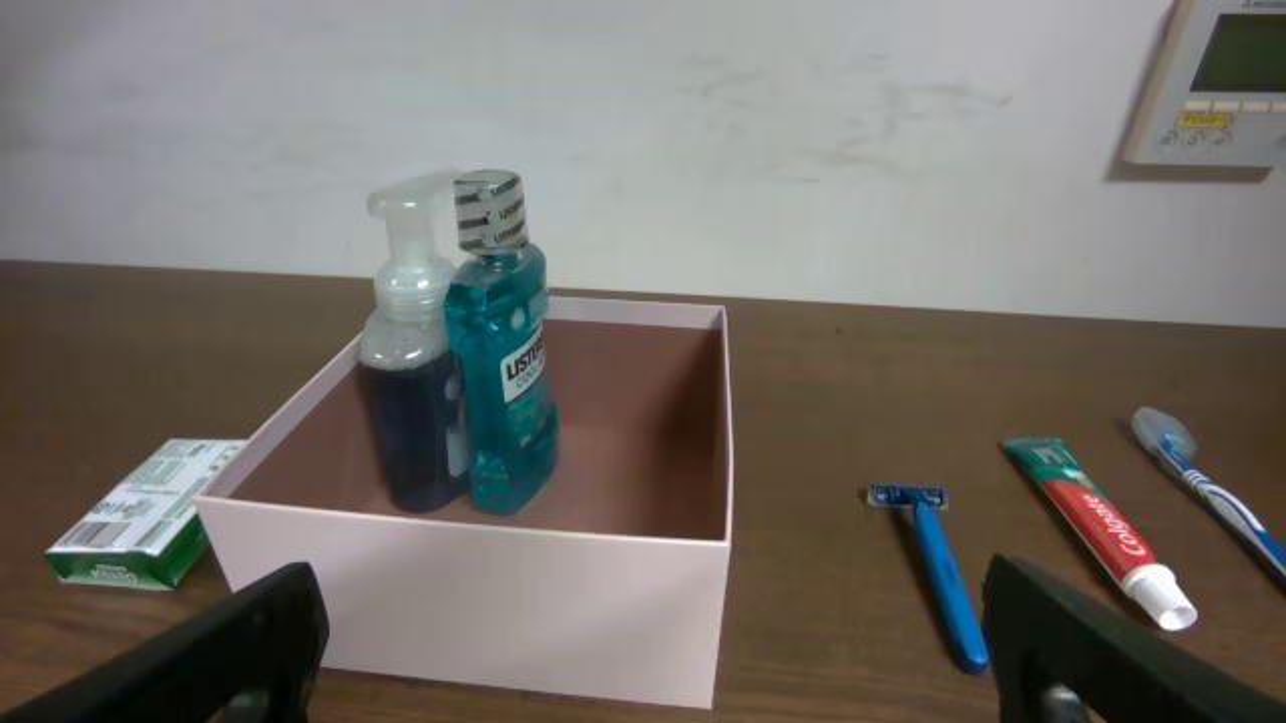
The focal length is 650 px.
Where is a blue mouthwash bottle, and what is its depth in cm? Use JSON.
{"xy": [497, 298], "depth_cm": 30.0}
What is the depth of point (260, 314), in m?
0.582
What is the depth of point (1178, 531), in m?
0.354
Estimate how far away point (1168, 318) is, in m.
0.597
